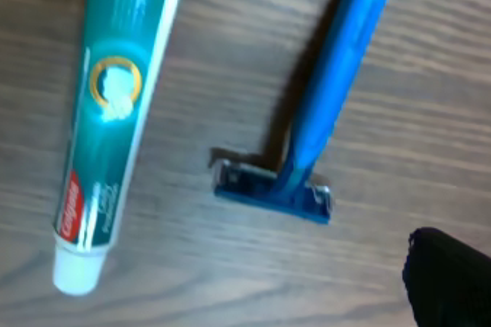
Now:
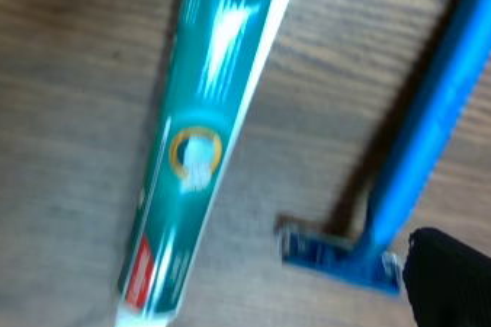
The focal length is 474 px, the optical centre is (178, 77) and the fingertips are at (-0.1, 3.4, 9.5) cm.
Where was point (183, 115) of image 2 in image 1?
[100, 46]
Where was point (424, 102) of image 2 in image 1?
[338, 29]
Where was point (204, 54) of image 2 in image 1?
out of view
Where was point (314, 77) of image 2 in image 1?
[235, 10]
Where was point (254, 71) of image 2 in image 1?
[169, 1]
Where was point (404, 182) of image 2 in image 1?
[321, 109]
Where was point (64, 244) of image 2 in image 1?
[6, 185]
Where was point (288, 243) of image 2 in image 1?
[220, 177]
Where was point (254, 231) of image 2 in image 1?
[190, 168]
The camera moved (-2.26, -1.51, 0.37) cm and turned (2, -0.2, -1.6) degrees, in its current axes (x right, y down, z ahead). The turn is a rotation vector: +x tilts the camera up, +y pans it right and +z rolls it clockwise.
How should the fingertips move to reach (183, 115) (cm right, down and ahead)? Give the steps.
Match in image 1: (100, 46)
Lens distortion: small
Without the rotation = (100, 46) rotated by (-2, 0.2, 1.6) degrees = (102, 60)
Parallax in x = 102 - 183 = -81 px
Pixels from centre = 102 - 178 = -76 px
Depth = (focal length · move right - pixels from centre · move ahead) / parallax = (474 · (-2.26) - (-76) · 0.37) / (-81) = (-1071.24 - (-28.12)) / (-81) = -1043.12 / (-81) = 12.9 cm
Right of the camera = (x - centre x) · depth / focal length = (183 - 178) · 12.9 / 474 = 0.1 cm
Down from the camera = (y - centre y) · depth / focal length = (115 - 77) · 12.9 / 474 = 1.0 cm
From the fingertips = (right, down, depth) - fingertips = (0.1, 1.0, 12.9) - (-0.1, 3.4, 9.5) = (0.2, -2.4, 3.4) cm
Would the fingertips close on that exact spot? no
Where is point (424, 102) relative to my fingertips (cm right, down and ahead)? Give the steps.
Match in image 1: (338, 29)
Lens distortion: small
Without the rotation = (338, 29) rotated by (-2, 0.2, 1.6) degrees = (340, 50)
Parallax in x = 340 - 424 = -84 px
Pixels from centre = 340 - 178 = 162 px
Depth = (focal length · move right - pixels from centre · move ahead) / parallax = (474 · (-2.26) - 162 · 0.37) / (-84) = (-1071.24 - 59.94) / (-84) = -1131.18 / (-84) = 13.5 cm
Right of the camera = (x - centre x) · depth / focal length = (424 - 178) · 13.5 / 474 = 7.0 cm
Down from the camera = (y - centre y) · depth / focal length = (102 - 77) · 13.5 / 474 = 0.7 cm
From the fingertips = (right, down, depth) - fingertips = (7.0, 0.7, 13.5) - (-0.1, 3.4, 9.5) = (7.1, -2.7, 4.0) cm
Would the fingertips close on that exact spot? no
